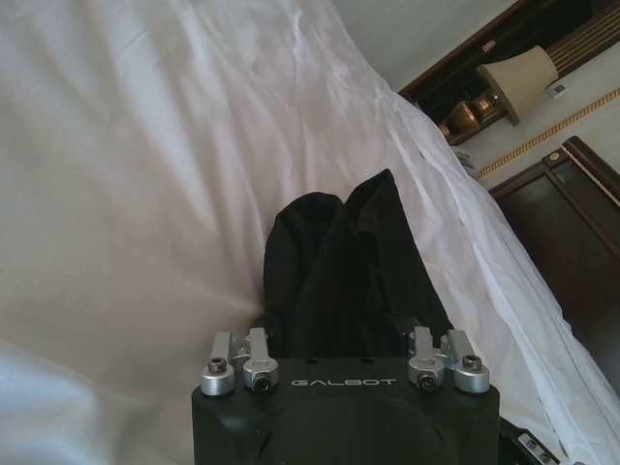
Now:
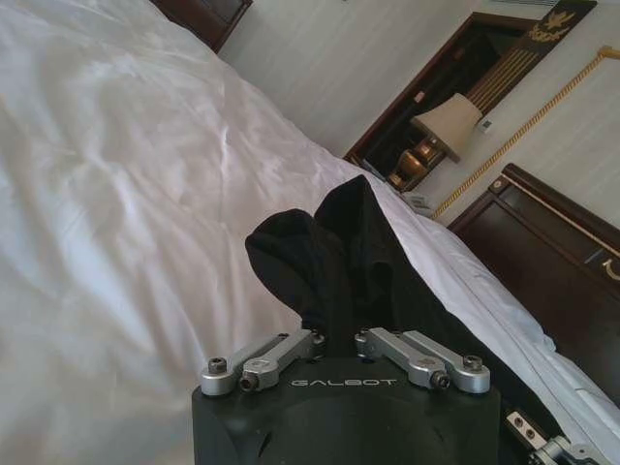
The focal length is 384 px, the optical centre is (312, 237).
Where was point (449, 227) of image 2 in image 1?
[490, 191]
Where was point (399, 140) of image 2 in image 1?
[456, 90]
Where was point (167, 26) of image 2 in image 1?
out of view
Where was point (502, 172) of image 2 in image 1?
[562, 145]
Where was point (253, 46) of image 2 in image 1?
out of view
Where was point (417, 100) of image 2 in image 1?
[485, 49]
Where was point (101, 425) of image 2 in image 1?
[151, 298]
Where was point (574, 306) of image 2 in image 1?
[602, 299]
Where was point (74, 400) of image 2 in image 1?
[119, 257]
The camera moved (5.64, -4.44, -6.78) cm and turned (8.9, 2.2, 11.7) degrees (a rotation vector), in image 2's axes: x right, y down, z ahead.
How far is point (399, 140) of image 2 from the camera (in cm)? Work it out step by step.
Same point in image 1: (456, 90)
Lens distortion: small
Without the rotation = (456, 90) rotated by (-8.9, -2.2, -11.7) degrees = (408, 133)
Parallax in x = 408 - 399 = 9 px, too small to triangulate
Estimated depth ≈ 369.0 cm
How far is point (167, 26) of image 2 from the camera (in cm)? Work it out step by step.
Same point in image 1: out of view, so can't triangulate
Estimated depth ≈ 112.2 cm
